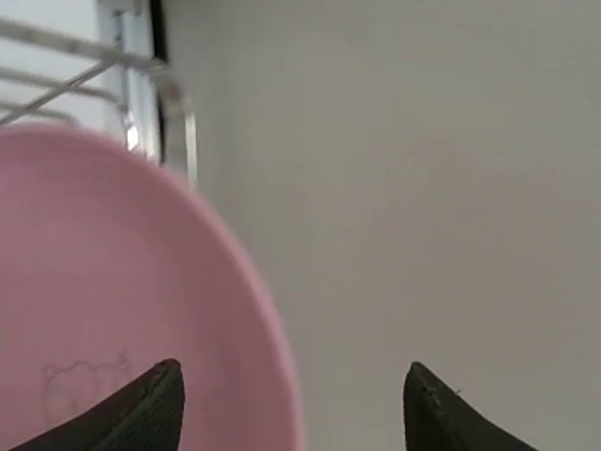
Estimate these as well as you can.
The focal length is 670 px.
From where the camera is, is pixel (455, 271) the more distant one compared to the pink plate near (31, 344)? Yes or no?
Yes.
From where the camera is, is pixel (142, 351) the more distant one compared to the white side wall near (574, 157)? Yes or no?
No.
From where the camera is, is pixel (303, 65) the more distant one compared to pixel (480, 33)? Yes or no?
Yes.
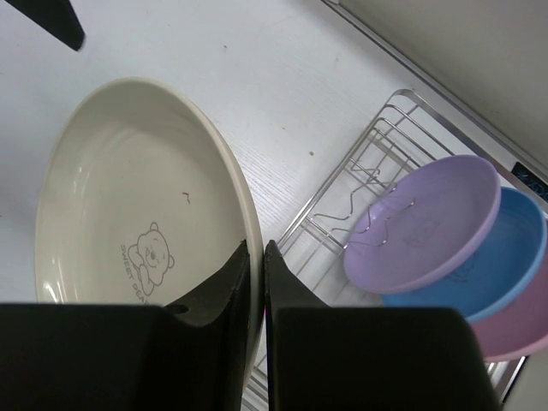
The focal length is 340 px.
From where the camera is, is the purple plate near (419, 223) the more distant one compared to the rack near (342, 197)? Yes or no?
No.
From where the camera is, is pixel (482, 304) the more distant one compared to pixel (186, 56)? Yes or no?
No.
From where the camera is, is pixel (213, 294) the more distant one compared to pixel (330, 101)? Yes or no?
No.
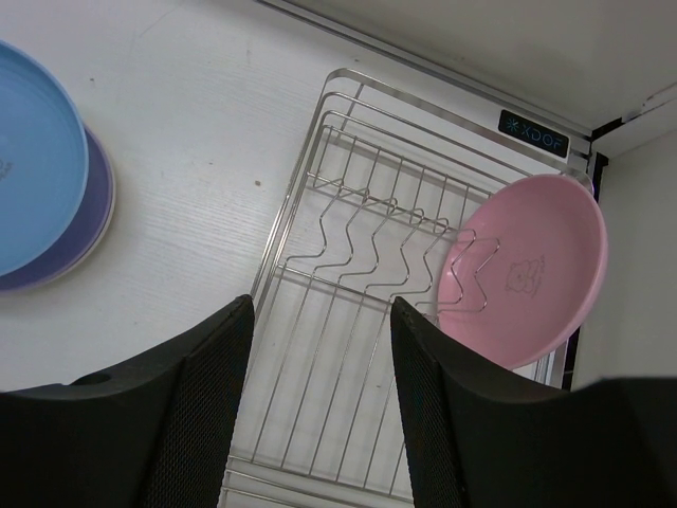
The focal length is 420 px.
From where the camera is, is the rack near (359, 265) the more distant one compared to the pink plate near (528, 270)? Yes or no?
Yes.
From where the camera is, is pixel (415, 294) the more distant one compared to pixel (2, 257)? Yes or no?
Yes.
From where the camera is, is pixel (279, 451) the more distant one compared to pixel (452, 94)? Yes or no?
No.
